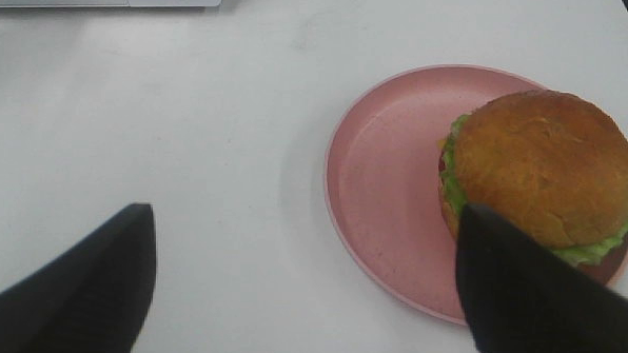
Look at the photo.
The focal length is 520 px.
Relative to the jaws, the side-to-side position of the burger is 133 mm to the right.
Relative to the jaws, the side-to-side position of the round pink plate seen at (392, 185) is 69 mm to the right.
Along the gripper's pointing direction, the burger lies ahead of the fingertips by 159 mm.
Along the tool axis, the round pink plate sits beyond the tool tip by 245 mm.
